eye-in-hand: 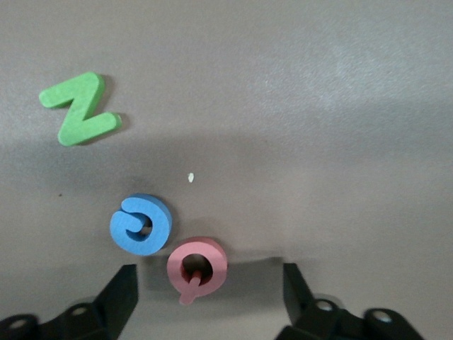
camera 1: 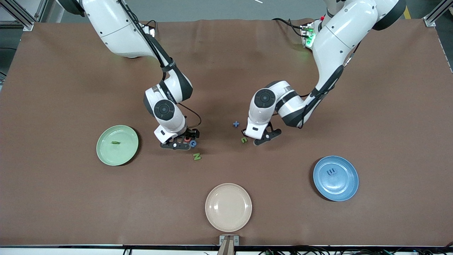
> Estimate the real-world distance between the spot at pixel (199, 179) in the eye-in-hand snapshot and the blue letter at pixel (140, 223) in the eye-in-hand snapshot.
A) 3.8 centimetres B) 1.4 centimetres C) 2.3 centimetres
A
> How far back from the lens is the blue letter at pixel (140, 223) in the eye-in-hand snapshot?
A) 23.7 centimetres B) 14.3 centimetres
B
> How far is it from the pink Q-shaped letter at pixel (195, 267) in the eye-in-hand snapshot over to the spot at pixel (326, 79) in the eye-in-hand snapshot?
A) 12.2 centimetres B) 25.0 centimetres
A
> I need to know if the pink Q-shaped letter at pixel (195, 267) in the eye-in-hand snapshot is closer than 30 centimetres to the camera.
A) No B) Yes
B
